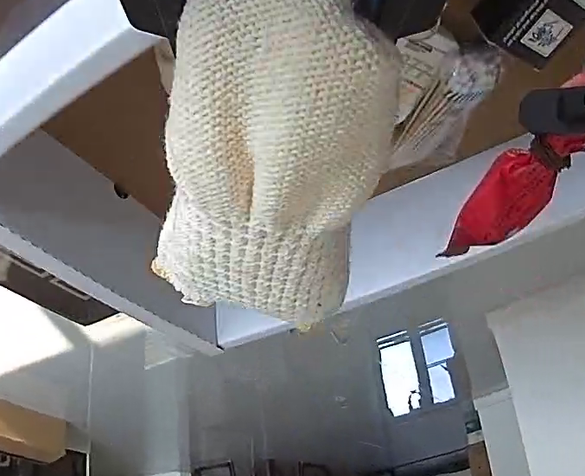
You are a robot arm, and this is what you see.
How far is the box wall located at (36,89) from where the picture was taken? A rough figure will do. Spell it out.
Twenty-four centimetres

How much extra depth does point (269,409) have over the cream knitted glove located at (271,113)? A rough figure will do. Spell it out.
Two hundred eighty-one centimetres

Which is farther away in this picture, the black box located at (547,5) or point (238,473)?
Point (238,473)

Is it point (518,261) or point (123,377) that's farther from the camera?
Point (123,377)

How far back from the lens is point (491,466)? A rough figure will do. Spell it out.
Two hundred ninety-five centimetres

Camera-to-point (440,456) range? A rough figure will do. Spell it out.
Four hundred sixty-nine centimetres

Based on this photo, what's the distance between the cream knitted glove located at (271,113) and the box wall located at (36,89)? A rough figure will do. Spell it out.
Twenty centimetres

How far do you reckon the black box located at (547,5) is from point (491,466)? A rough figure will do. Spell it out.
Three hundred twenty-eight centimetres

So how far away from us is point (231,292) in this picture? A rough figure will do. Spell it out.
Twelve centimetres

